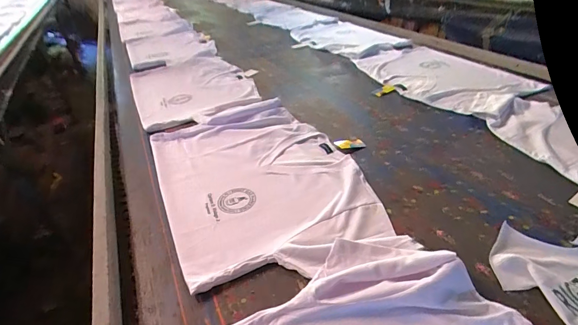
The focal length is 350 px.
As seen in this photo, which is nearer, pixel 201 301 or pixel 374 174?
pixel 201 301

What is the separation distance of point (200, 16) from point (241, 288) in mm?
2382

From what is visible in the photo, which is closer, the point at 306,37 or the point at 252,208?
the point at 252,208

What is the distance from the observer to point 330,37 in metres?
1.445

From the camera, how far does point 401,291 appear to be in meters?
0.463

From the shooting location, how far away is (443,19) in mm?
1977

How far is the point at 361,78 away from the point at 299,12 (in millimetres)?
932

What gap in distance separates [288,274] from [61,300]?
1552 mm

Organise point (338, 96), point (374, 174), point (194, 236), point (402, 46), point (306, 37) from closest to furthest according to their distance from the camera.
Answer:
point (194, 236) < point (374, 174) < point (338, 96) < point (402, 46) < point (306, 37)

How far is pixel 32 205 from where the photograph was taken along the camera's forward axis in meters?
1.673

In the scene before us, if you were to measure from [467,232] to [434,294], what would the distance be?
0.171 m

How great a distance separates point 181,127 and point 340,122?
425 mm

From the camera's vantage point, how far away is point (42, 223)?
5.557 feet

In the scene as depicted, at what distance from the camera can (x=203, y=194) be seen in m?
0.707

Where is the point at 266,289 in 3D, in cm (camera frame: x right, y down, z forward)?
(-3.3, 18.8, 51.3)

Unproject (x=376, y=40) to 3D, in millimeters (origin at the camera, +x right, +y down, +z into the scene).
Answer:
(354, -496, 1401)

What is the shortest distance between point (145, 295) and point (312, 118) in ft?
1.938

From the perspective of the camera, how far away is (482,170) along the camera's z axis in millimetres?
703

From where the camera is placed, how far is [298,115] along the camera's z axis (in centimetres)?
95.1

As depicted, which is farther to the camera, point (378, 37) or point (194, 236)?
point (378, 37)

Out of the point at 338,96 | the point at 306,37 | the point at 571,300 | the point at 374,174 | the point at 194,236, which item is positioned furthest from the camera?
the point at 306,37

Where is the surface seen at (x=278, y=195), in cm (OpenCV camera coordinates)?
(-2.1, 6.5, 68.4)

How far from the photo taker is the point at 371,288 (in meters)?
0.478
